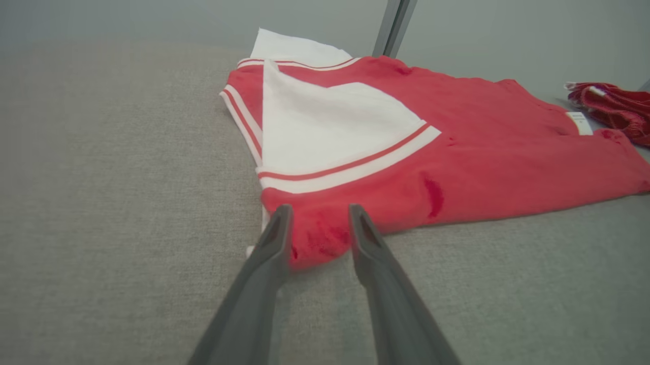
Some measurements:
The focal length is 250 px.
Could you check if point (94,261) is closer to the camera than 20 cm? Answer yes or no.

yes

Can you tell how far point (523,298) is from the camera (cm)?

around 14.3 cm

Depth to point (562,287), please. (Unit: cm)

around 15.2 cm

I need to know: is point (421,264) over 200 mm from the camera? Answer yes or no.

no

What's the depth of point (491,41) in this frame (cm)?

around 64.5 cm

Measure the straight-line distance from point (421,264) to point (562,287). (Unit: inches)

around 3.9 in

